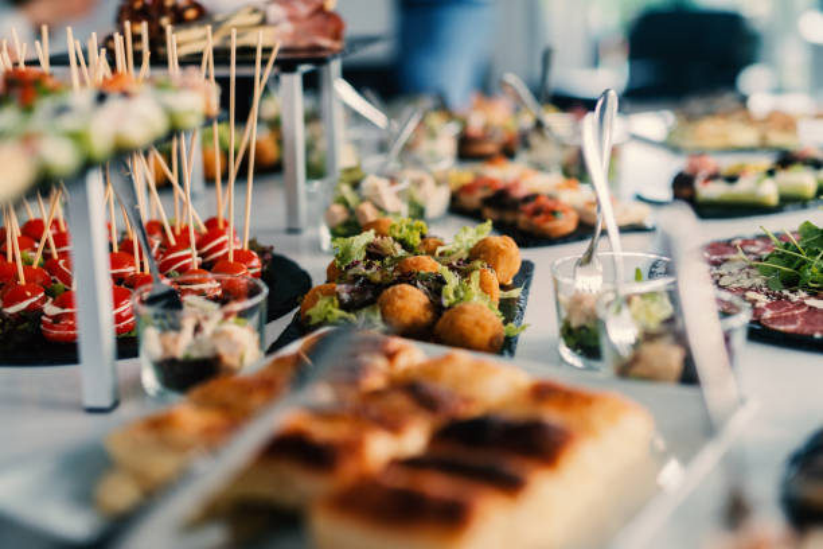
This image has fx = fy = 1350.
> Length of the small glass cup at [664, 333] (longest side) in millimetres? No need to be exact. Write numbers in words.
Seventy-five millimetres.
